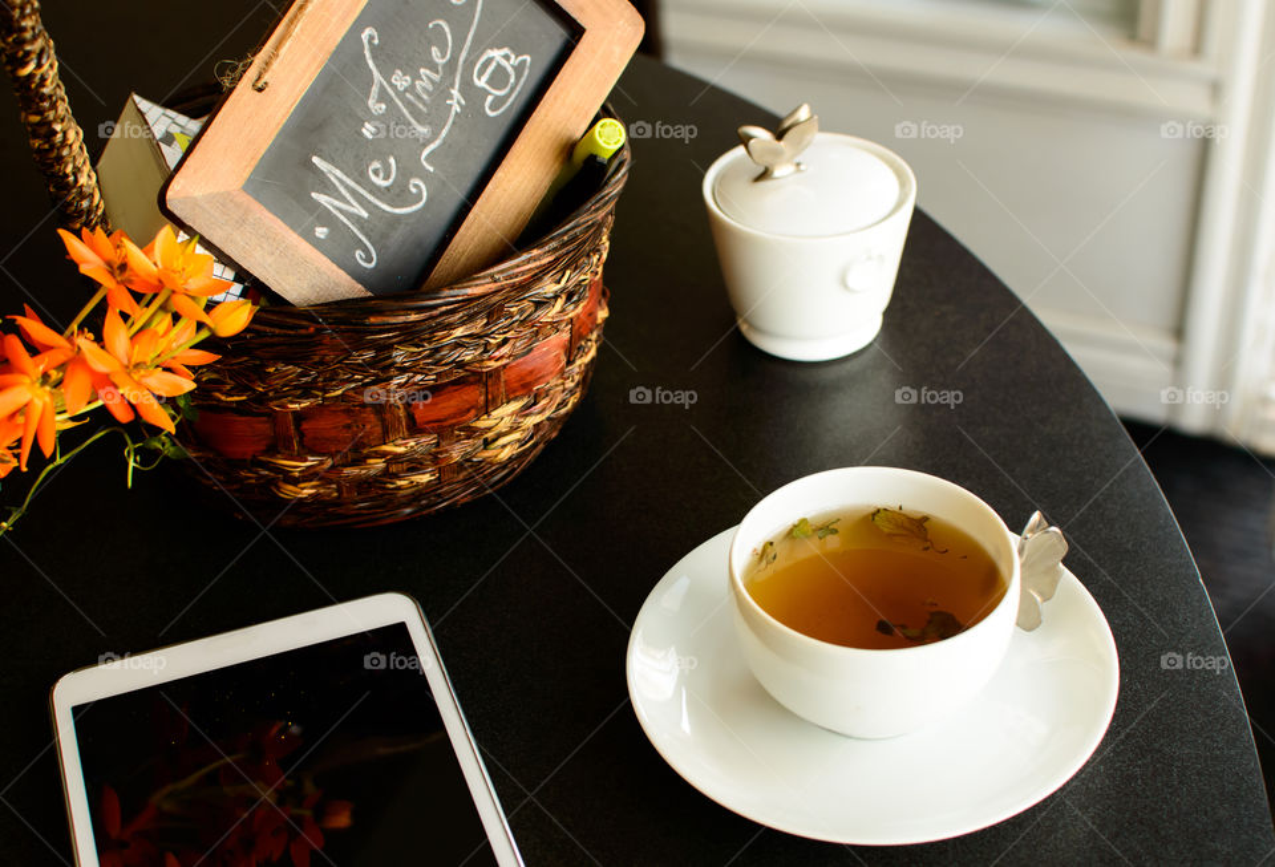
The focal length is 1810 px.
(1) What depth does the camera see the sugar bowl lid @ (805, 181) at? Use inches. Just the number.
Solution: 28.4
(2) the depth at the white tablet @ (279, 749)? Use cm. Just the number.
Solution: 60.5
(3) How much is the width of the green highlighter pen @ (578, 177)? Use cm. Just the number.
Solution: 1.5
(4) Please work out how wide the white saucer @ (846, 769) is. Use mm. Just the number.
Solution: 151
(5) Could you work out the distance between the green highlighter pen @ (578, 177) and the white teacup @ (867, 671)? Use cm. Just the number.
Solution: 22.2
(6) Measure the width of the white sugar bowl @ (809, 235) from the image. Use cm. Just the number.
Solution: 7.7
